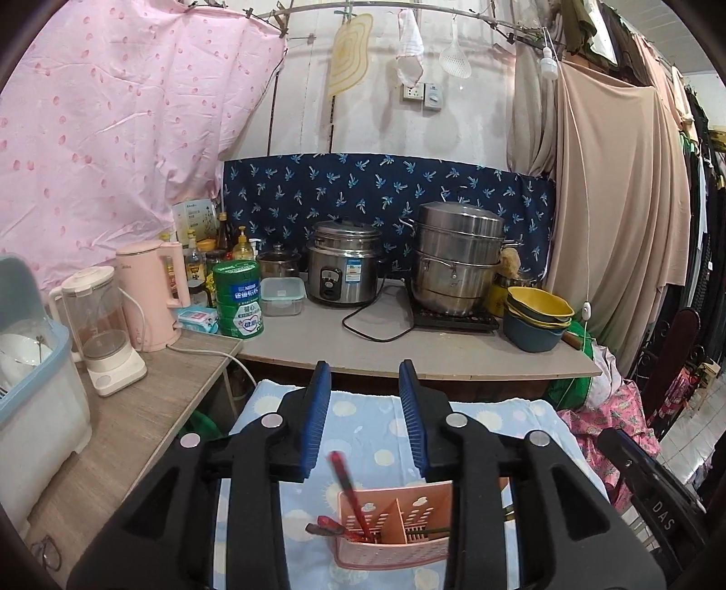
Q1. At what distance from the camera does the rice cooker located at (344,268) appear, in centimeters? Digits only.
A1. 85.5

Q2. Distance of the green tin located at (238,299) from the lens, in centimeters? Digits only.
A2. 63.6

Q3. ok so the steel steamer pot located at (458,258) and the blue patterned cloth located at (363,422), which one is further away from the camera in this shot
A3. steel steamer pot

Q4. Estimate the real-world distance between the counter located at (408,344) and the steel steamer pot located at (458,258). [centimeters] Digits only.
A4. 27.6

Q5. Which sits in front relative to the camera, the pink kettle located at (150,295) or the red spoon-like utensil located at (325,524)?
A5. red spoon-like utensil

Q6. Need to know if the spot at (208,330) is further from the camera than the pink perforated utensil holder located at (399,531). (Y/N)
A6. Y

